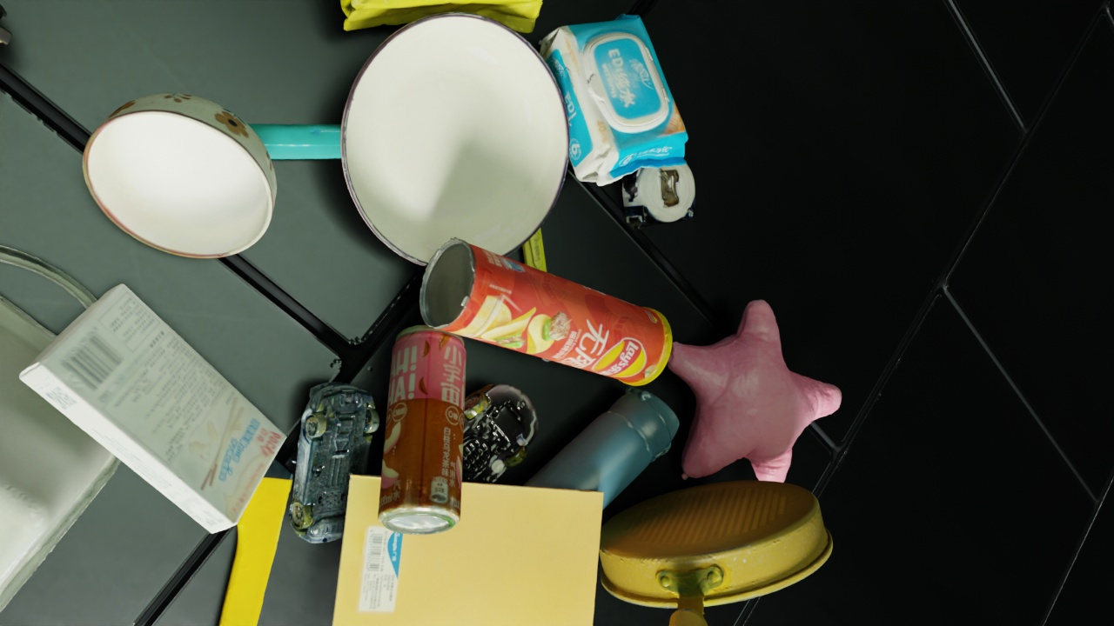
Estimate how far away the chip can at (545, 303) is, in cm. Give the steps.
Edges: (423, 276), (668, 357)
Physical size across the line of sight ≈ 21.0 cm
Apparent size = √((668 − 423)² + (357 − 276)²) = 258 px
Focal length ≈ 800 px
Distance from the camera = focal length × physical size / apparent size = 800 × 21.0 / 258 = 65.1 cm
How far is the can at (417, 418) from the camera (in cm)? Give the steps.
Edges: (432, 327), (417, 534)
Physical size across the line of sight ≈ 15.3 cm
Apparent size = √((432 − 417)² + (534 − 327)²) = 208 px
Distance from the camera = focal length × physical size / apparent size = 800 × 15.3 / 208 = 58.8 cm
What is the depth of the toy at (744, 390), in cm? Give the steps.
Edges: (757, 299), (758, 480)
Physical size across the line of sight ≈ 17.5 cm
Apparent size = √((758 − 757)² + (480 − 299)²) = 181 px
Distance from the camera = focal length × physical size / apparent size = 800 × 17.5 / 181 = 77.3 cm
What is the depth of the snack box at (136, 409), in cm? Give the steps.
Edges: (67, 326), (251, 498)
Physical size across the line of sight ≈ 16.6 cm
Apparent size = √((251 − 67)² + (498 − 326)²) = 252 px
Distance from the camera = focal length × physical size / apparent size = 800 × 16.6 / 252 = 52.7 cm
